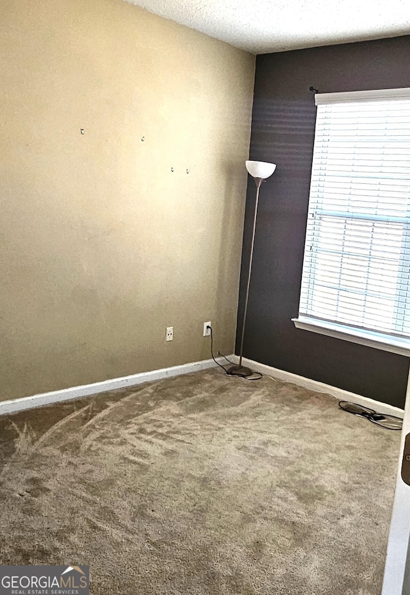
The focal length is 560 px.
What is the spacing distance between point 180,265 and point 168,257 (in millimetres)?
151

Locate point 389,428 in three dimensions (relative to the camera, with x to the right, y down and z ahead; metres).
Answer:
(1.20, 0.85, 3.67)

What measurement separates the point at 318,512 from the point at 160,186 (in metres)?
2.43

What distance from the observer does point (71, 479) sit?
108 inches

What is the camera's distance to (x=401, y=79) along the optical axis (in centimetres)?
371

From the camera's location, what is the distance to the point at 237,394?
408 centimetres

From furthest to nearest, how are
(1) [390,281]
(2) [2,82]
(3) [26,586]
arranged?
(1) [390,281]
(2) [2,82]
(3) [26,586]

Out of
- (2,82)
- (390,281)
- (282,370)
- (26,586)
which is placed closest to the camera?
(26,586)

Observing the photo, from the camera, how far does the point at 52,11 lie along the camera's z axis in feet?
10.6

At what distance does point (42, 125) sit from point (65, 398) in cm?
172

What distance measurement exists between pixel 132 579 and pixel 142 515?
42 centimetres

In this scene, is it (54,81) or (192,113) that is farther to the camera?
(192,113)

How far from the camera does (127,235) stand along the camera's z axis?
3.89 metres

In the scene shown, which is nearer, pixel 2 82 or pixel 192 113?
pixel 2 82

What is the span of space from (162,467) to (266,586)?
3.16 feet

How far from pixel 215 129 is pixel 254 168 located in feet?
1.49

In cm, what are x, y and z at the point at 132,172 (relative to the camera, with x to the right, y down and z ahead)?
(-49, -85, 383)

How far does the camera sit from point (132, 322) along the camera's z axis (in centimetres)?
405

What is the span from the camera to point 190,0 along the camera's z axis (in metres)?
3.38

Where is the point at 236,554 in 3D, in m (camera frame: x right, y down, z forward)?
(0.13, 1.04, 2.27)

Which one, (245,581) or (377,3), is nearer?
(245,581)

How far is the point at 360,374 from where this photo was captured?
160 inches

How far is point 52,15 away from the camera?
3234mm
